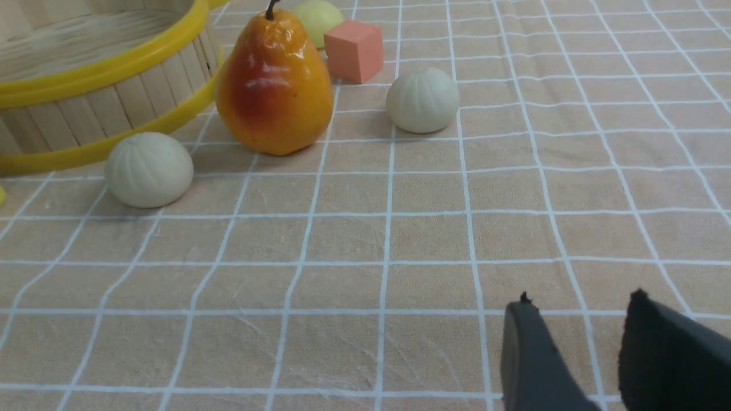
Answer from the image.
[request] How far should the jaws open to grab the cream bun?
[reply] about 5.0 centimetres
